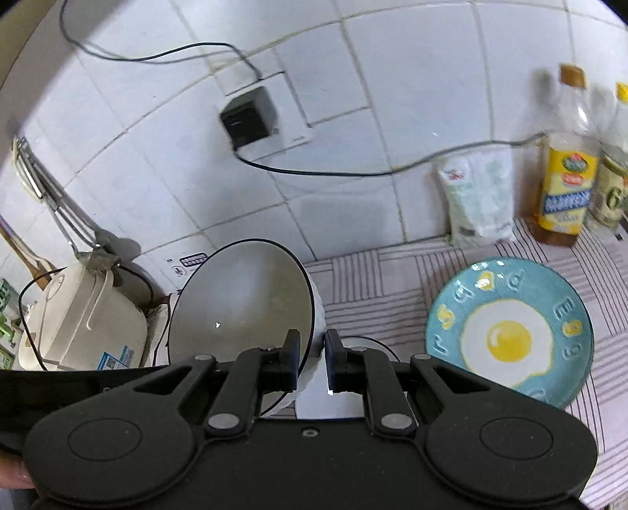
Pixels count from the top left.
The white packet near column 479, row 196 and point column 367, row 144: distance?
6.1 inches

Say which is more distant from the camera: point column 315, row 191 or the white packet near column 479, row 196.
point column 315, row 191

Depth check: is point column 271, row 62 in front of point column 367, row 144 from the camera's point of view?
yep

